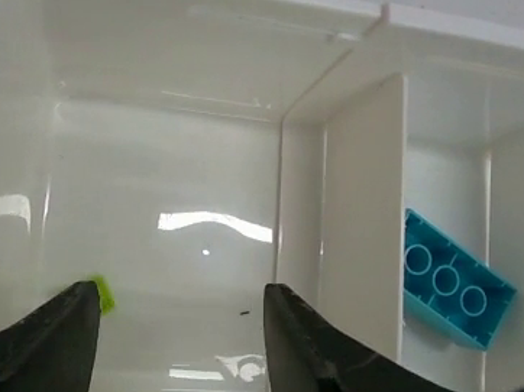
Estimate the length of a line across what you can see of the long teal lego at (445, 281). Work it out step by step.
True span: about 3.4 cm
Edges: (419, 317), (467, 253)
Apparent span = sqrt((467 - 419)^2 + (317 - 253)^2) = 80 px
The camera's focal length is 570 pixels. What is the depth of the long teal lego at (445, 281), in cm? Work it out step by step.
Distance from the camera = focal length * true span / apparent span = 570 * 3.4 / 80 = 24.2 cm
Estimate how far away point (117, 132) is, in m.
0.240
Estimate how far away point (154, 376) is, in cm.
23.6
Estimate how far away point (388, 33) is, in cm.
17.4
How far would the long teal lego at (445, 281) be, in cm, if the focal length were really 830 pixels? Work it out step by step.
Distance from the camera = focal length * true span / apparent span = 830 * 3.4 / 80 = 35.3 cm
